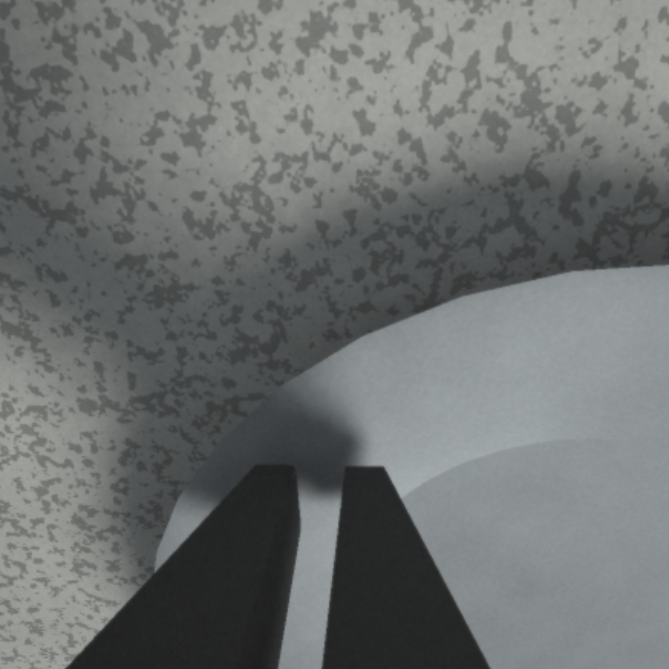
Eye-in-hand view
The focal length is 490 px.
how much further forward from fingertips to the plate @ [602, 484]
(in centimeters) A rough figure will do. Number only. 1
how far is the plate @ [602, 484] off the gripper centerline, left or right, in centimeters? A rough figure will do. 5 to the right
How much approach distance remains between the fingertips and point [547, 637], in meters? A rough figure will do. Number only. 0.01
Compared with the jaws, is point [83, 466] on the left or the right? left
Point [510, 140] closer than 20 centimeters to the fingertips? yes
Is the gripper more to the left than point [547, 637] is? yes
